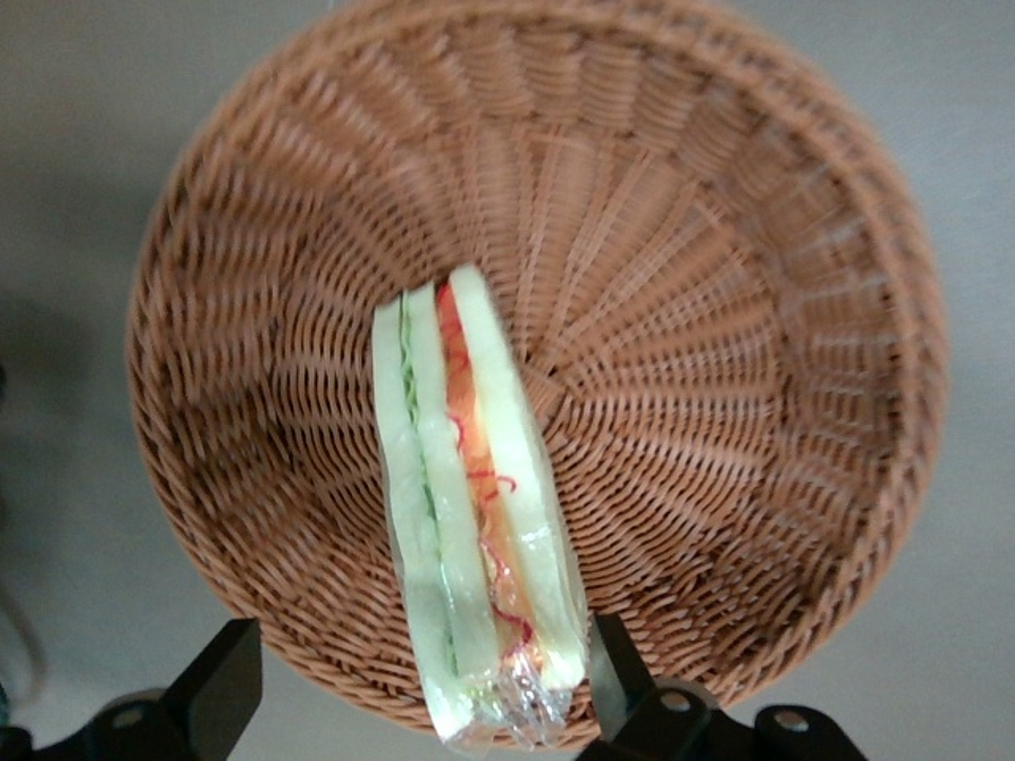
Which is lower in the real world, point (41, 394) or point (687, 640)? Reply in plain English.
Point (41, 394) is lower.
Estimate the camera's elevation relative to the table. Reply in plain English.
The camera is at 26.3 cm.
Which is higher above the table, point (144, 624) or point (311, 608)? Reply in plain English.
It's point (311, 608).
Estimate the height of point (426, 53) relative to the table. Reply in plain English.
It's 4.0 cm up.
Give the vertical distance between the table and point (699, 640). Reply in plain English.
It's 3.3 cm up.
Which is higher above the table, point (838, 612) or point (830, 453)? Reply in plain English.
It's point (838, 612).
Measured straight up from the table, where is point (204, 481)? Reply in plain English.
It's 4.2 cm up.
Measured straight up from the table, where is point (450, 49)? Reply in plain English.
Its height is 3.8 cm.
